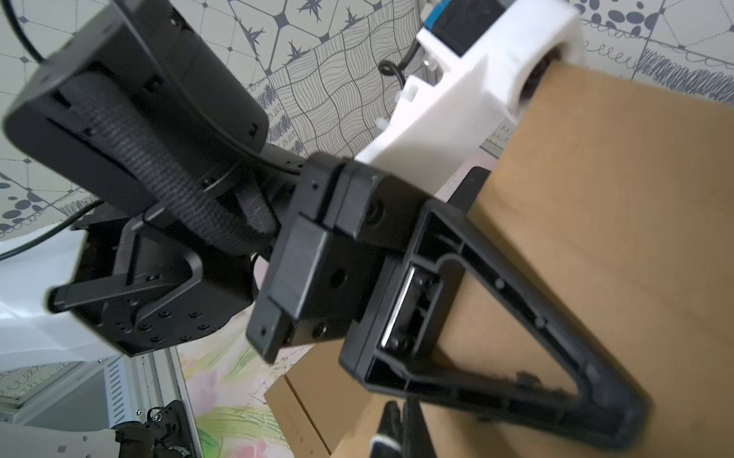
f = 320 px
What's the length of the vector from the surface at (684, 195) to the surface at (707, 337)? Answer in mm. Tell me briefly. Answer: Approximately 31 mm.
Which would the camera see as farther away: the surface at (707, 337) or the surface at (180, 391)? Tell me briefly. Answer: Probably the surface at (180, 391).
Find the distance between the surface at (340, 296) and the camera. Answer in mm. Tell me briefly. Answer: Close to 103 mm.
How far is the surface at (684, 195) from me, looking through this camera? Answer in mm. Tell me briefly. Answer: Approximately 70 mm.
